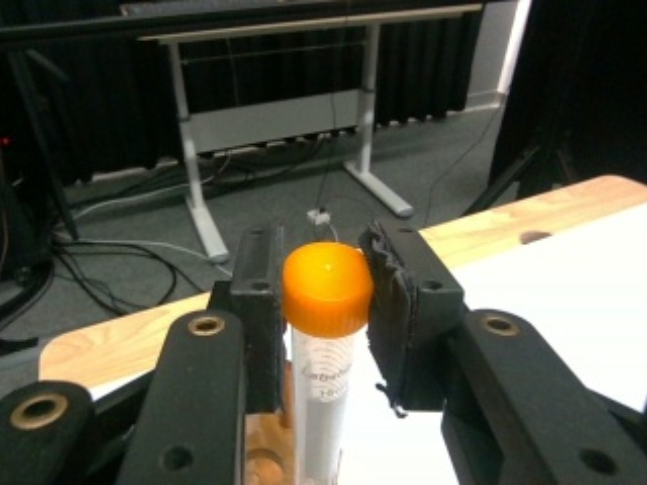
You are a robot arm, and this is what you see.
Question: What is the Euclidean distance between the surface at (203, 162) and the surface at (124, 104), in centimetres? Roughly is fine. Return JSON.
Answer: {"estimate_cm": 42}

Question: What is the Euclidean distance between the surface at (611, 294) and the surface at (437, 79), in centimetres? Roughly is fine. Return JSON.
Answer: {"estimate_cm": 225}

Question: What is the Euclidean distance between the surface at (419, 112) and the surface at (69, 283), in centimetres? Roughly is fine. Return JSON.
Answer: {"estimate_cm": 198}

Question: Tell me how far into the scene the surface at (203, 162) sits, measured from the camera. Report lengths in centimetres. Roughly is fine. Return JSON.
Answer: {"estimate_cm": 201}

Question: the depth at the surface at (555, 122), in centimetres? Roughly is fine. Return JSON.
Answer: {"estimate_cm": 144}

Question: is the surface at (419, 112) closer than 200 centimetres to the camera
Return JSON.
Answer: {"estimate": false}

